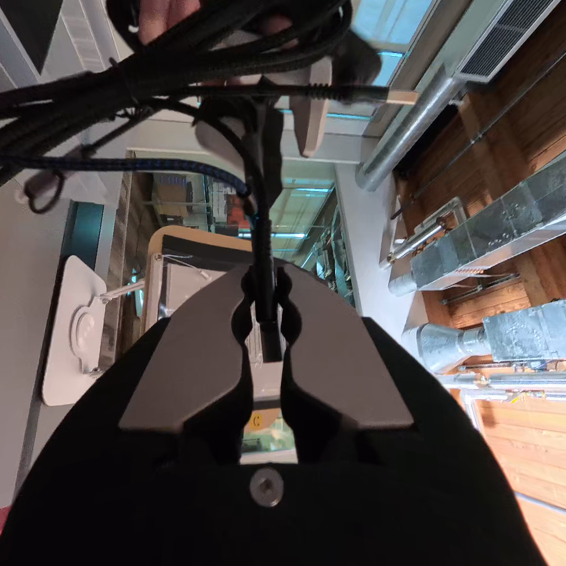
At what distance from the camera does the surface at [478, 515] appear?
(a) 0.02 m (b) 0.05 m (c) 0.03 m
Answer: b
Give me the range from the camera to the surface at [67, 444].
(a) 0.22 m (b) 0.06 m (c) 0.09 m (d) 0.14 m
Answer: b
What's the camera's distance to the surface at [37, 213]?
(a) 0.53 m (b) 0.37 m
Answer: b
The surface at [128, 232] and the surface at [420, 206]: which of them is farther from the lens?
(a) the surface at [420, 206] (b) the surface at [128, 232]
Answer: a
